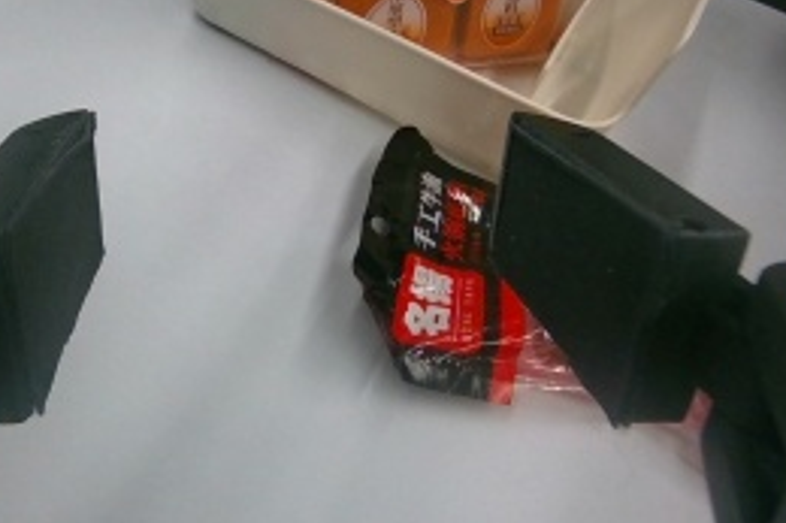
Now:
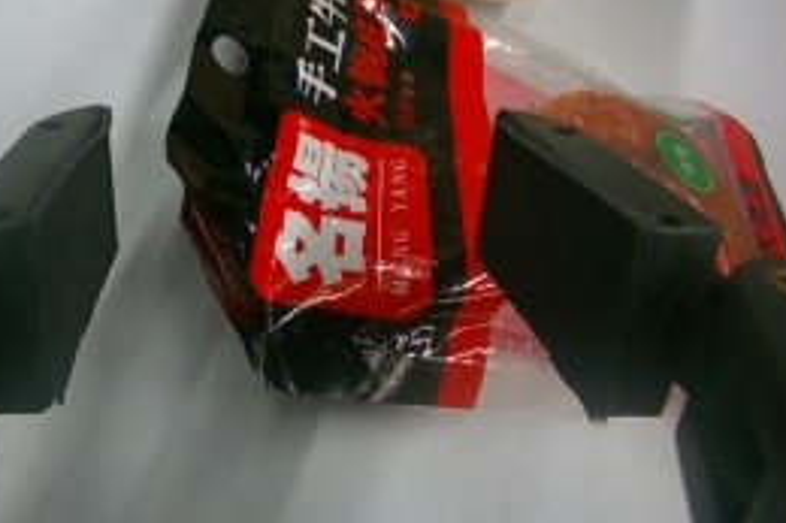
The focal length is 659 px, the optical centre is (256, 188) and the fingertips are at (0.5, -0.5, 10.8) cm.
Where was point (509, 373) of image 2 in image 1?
[537, 393]
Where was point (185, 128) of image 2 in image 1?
[361, 261]
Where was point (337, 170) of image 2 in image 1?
[435, 283]
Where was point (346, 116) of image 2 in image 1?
[440, 256]
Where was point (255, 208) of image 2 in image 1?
[393, 300]
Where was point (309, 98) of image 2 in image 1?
[420, 246]
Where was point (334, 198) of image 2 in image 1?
[433, 296]
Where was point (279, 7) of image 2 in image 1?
[404, 198]
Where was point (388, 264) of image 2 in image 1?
[461, 328]
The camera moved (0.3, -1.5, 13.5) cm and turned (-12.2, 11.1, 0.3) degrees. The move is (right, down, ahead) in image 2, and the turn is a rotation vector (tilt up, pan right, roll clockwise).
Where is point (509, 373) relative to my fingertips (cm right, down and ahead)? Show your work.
In image 1: (537, 393)
Lens distortion: small
Without the rotation = (537, 393) rotated by (12.2, -11.1, -0.3) degrees = (388, 238)
Shift in y = 238 - 373 = -135 px
Pixels from centre = 238 - 188 = 50 px
Depth = (focal length × move down - pixels from centre × move ahead) / shift = (659 × (-1.5) - 50 × 13.5) / (-135) = (-988.5 - 675) / (-135) = -1663.5 / (-135) = 12.3 cm
Right of the camera = (x - centre x) × depth / focal length = (509 - 256) × 12.3 / 659 = 4.7 cm
Down from the camera = (y - centre y) × depth / focal length = (373 - 188) × 12.3 / 659 = 3.5 cm
From the fingertips = (right, down, depth) - fingertips = (4.7, 3.5, 12.3) - (0.5, -0.5, 10.8) = (4.2, 4.0, 1.5) cm
Between the fingers? no
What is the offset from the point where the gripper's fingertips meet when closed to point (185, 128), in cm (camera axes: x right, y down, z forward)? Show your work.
In image 1: (361, 261)
Lens distortion: small
Without the rotation = (361, 261) rotated by (12.2, -11.1, -0.3) degrees = (232, 119)
Shift in x = 232 - 185 = 47 px
Pixels from centre = 232 - 256 = -24 px
Depth = (focal length × move right - pixels from centre × move ahead) / shift = (659 × 0.3 - (-24) × 13.5) / 47 = (197.7 - (-324)) / 47 = 521.7 / 47 = 11.1 cm
Right of the camera = (x - centre x) × depth / focal length = (185 - 256) × 11.1 / 659 = -1.2 cm
Down from the camera = (y - centre y) × depth / focal length = (128 - 188) × 11.1 / 659 = -1.0 cm
From the fingertips = (right, down, depth) - fingertips = (-1.2, -1.0, 11.1) - (0.5, -0.5, 10.8) = (-1.7, -0.5, 0.3) cm
Between the fingers? yes
